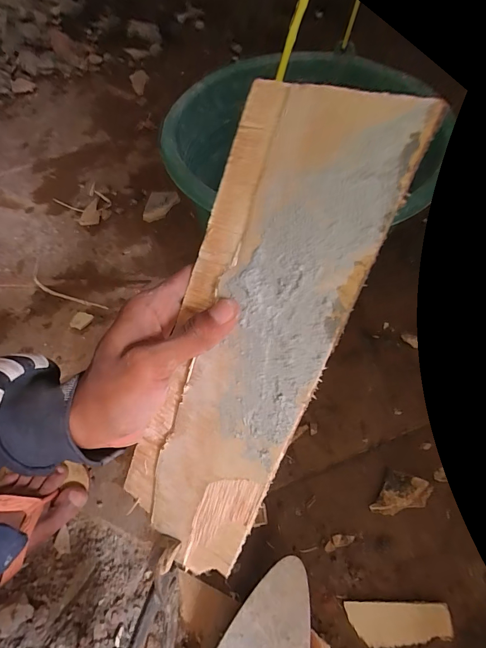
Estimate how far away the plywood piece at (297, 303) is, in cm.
19.0
